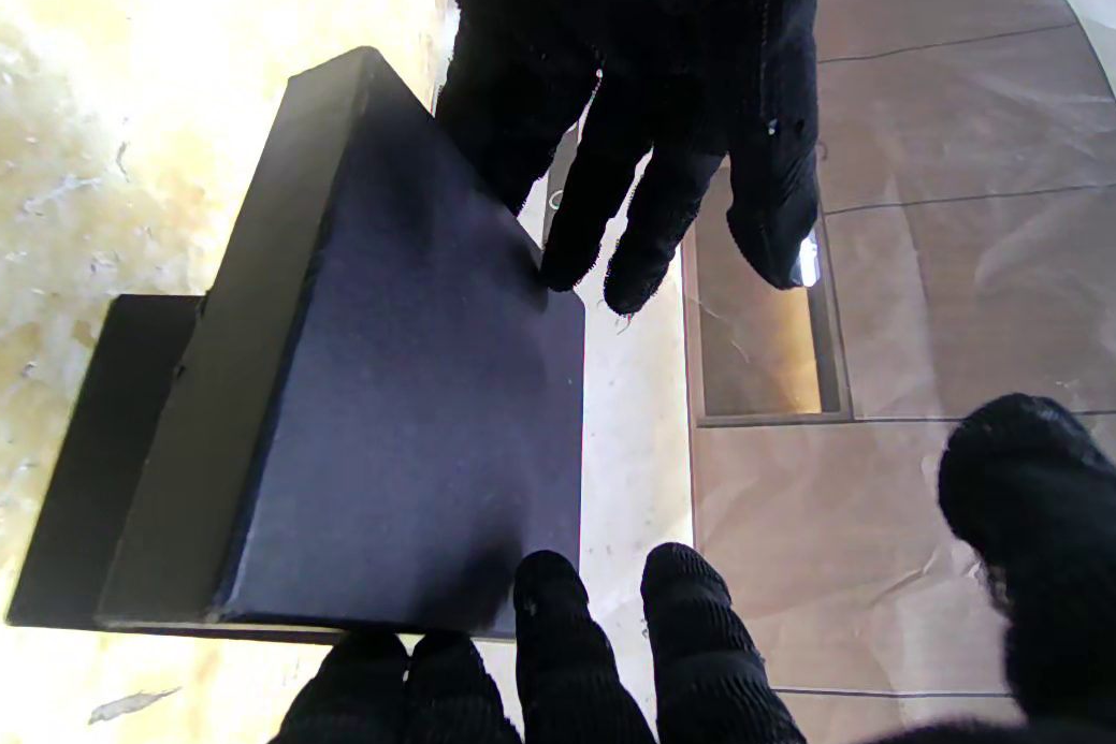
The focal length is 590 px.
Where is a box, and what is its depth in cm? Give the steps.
Position in the image: (92, 449)
Endpoints: (101, 337), (582, 352)
Size in pixels = √((582 - 101)² + (352 - 337)²) = 481 px
Real size ≈ 21.6 cm
Distance from the camera = focal length × real size / size in pixels = 590 × 21.6 / 481 = 26.5 cm
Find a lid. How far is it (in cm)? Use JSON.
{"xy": [406, 406], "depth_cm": 12.3}
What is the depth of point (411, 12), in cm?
63.8
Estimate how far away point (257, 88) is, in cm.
37.6
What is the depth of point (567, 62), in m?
0.169
